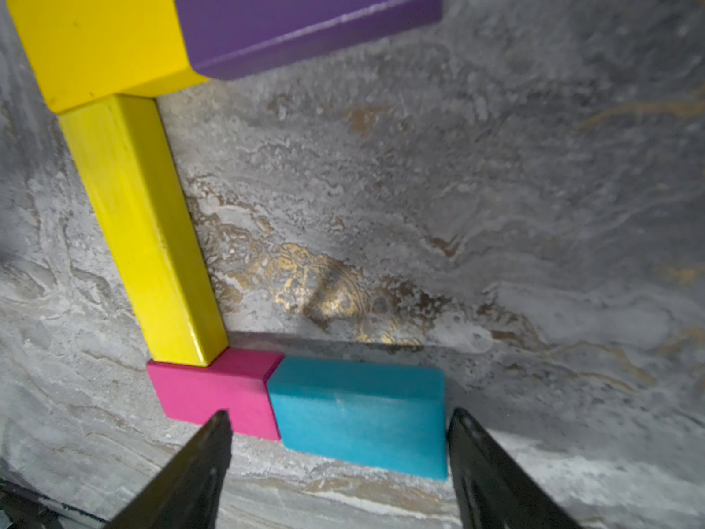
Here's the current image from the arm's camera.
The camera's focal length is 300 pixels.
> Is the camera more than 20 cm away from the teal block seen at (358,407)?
no
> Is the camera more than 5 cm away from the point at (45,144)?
yes
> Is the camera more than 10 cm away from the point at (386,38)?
no
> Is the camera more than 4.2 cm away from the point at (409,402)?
yes
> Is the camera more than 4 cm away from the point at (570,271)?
yes
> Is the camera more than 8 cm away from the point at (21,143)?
yes
